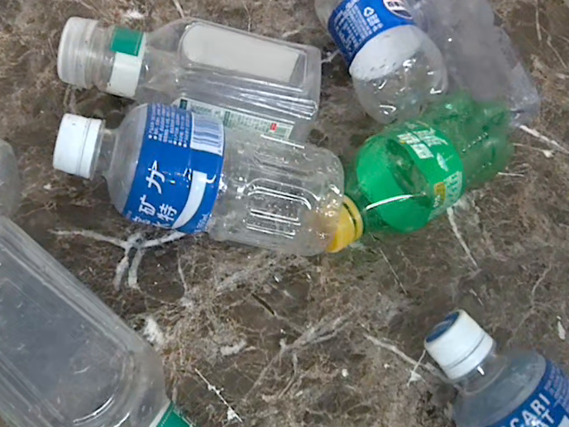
Question: A horizontal line sweeps down the photo from the top edge. Which of the blue-capped bottle at (x=393, y=59) or the green bottle at (x=437, y=155) does it touch first?
Answer: The blue-capped bottle

Question: To set a cup down right next to the green bottle at (x=437, y=155), which side of the image should it go on, right or left?
Answer: Right

